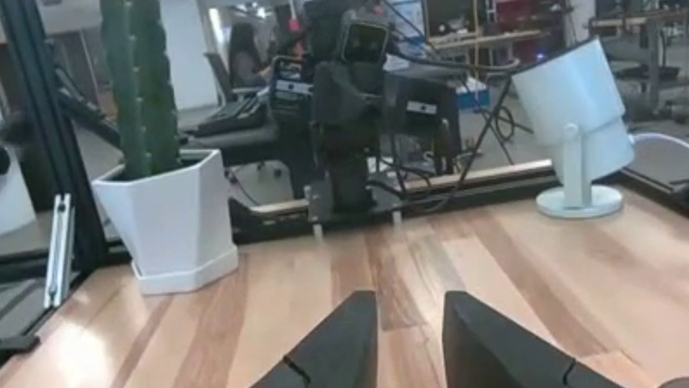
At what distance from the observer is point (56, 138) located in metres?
0.72

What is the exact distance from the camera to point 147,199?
60.4 cm

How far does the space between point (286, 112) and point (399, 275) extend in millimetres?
678

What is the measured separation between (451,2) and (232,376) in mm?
4649

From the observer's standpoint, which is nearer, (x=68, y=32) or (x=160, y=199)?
(x=160, y=199)

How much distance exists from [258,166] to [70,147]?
55.5cm

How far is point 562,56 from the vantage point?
637 mm

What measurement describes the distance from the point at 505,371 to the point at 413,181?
777 millimetres

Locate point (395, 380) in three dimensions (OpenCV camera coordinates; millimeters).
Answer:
(39, 140, 419)

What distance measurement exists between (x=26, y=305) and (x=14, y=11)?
34.9 cm

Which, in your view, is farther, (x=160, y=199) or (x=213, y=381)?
(x=160, y=199)

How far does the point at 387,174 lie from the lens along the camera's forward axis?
826 millimetres

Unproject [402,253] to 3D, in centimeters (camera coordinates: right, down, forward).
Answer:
(6.8, 6.9, 65.6)

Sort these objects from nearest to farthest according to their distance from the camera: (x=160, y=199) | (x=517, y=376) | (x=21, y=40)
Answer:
(x=517, y=376) → (x=160, y=199) → (x=21, y=40)

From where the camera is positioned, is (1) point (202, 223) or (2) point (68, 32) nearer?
(1) point (202, 223)

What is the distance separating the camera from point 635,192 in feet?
2.36

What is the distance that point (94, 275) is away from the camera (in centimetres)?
73.9

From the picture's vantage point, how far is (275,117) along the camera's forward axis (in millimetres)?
1246

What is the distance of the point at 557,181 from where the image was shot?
773 millimetres

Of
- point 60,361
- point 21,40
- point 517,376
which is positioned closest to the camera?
point 517,376

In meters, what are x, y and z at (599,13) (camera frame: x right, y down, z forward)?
(2.007, -1.422, 4.440)

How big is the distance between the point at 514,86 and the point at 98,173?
54.0 cm

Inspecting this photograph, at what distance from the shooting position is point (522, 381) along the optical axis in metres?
0.07
